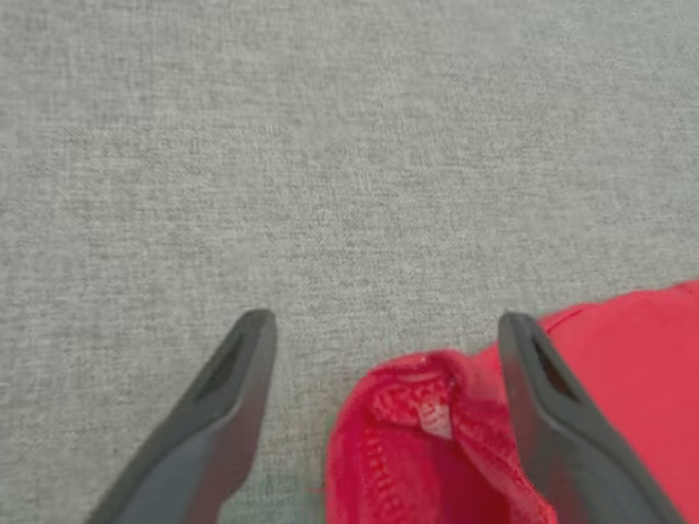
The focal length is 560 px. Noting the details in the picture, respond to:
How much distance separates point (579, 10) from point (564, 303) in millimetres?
128

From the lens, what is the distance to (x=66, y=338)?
0.117m

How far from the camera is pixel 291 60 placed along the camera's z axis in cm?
16.3

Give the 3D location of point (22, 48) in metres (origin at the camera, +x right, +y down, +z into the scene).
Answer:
(-0.082, -0.054, 0.144)

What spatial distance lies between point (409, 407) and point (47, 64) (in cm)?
12.4

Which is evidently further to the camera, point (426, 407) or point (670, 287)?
point (670, 287)

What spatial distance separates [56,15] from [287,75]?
0.204ft

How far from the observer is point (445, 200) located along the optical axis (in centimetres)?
15.6

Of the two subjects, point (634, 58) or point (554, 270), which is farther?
point (634, 58)

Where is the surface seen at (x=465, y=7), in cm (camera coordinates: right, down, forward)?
(4.0, -8.8, 19.5)

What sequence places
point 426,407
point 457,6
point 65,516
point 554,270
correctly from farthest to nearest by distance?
1. point 457,6
2. point 554,270
3. point 426,407
4. point 65,516

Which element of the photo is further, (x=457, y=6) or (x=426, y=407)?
(x=457, y=6)

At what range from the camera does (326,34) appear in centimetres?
17.2

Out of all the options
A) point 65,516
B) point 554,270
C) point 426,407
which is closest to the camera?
point 65,516

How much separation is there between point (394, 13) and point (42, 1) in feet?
0.335

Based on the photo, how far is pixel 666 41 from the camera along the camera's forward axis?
0.725 ft

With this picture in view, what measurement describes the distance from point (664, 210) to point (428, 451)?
0.384ft

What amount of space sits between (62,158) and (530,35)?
0.513 ft

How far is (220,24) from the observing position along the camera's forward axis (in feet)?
0.535

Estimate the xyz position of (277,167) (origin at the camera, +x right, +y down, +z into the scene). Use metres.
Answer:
(-0.019, -0.025, 0.147)

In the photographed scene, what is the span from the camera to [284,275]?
0.134 m

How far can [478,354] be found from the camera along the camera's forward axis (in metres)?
0.136

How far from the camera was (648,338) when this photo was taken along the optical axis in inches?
6.04
